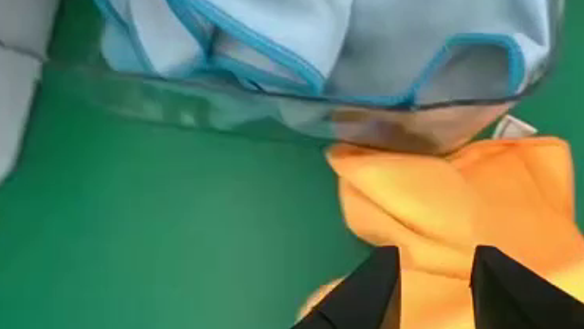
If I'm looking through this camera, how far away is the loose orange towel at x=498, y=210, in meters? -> 0.253
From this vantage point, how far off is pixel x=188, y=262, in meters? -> 0.289
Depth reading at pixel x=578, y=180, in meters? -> 0.282
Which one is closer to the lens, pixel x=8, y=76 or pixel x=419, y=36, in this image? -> pixel x=419, y=36
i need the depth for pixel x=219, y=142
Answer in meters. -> 0.308
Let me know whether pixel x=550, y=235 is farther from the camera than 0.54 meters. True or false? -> false
